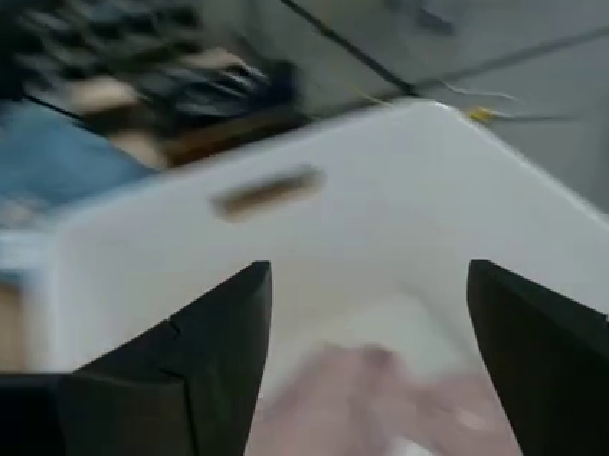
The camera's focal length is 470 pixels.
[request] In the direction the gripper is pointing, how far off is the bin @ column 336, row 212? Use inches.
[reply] 10.4
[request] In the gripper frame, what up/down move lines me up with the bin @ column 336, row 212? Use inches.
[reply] 3.6 down
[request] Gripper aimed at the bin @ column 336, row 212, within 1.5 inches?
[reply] Nope.
